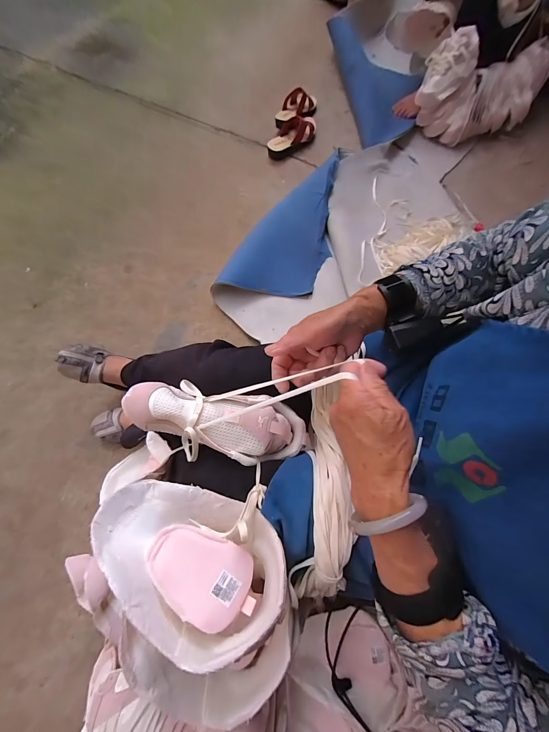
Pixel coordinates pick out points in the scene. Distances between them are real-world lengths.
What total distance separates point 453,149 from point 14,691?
76.98 inches

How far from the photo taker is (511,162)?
117.3 cm

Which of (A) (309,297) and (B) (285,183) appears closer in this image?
(A) (309,297)

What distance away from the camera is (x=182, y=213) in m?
1.044

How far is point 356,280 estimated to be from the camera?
3.030 feet

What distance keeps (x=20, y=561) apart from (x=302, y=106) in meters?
1.683

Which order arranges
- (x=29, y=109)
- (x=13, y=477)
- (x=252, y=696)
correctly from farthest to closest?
(x=29, y=109)
(x=13, y=477)
(x=252, y=696)

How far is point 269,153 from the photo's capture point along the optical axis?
116.1cm

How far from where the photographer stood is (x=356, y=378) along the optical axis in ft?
0.887

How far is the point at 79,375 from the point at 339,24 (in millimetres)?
1725

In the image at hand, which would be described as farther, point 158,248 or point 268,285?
point 158,248

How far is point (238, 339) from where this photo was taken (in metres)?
0.880

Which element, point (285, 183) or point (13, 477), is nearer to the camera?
point (13, 477)

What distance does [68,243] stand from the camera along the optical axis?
3.349 ft

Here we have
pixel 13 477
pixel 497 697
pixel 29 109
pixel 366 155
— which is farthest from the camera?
pixel 29 109

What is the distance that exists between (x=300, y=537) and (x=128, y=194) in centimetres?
119.3

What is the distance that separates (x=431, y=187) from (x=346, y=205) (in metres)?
0.362

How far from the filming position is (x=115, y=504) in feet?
1.158

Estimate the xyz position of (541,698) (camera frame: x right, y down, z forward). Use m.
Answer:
(0.179, 0.223, 0.198)

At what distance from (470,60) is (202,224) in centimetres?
103.4

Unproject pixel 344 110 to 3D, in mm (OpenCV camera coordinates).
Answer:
(291, -1045, 1282)

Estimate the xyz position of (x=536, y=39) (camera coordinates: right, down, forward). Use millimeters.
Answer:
(916, -1135, 1085)

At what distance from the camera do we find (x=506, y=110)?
3.815ft
